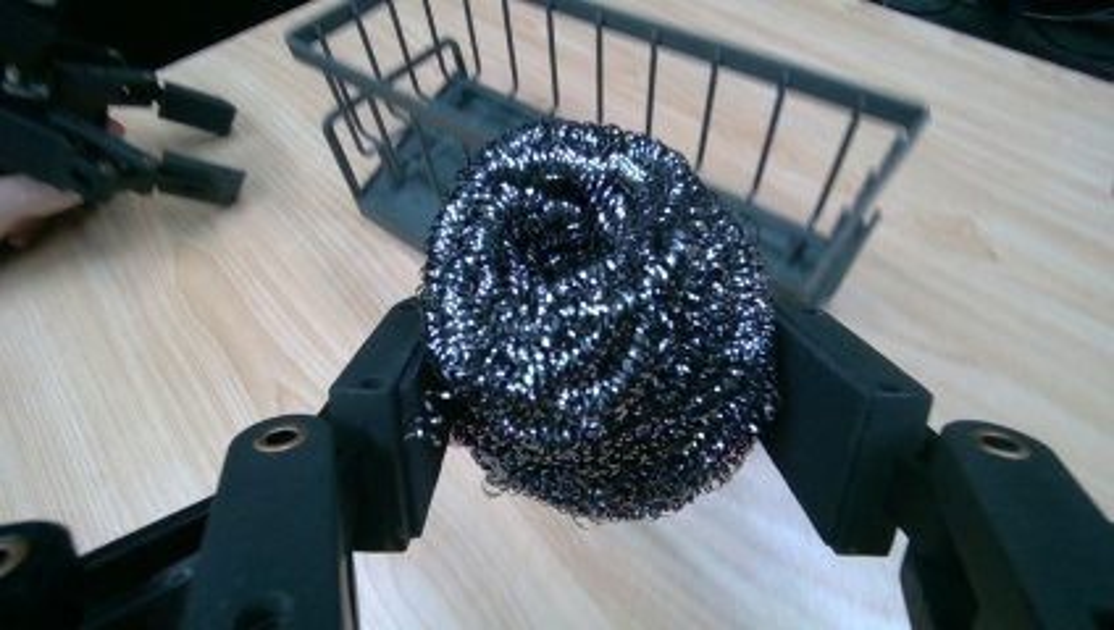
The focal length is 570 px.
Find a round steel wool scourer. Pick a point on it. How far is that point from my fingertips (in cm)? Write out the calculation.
Where the fingertips would meet: pixel (601, 347), depth ≈ 11.2 cm
Round steel wool scourer: pixel (597, 316), depth ≈ 7.5 cm
Ahead = object depth - fingertip depth = 7.5 - 11.2 = -3.7 cm
Right of the fingertips ≈ -0.3 cm
Down from the fingertips ≈ -0.6 cm
Straight-line distance = √(ahead² + right² + down²) = √((-3.7)² + (-0.3)² + (-0.6)²) = 3.8 cm
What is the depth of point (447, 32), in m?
0.424
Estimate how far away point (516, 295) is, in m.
0.079
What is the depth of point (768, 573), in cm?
19.9
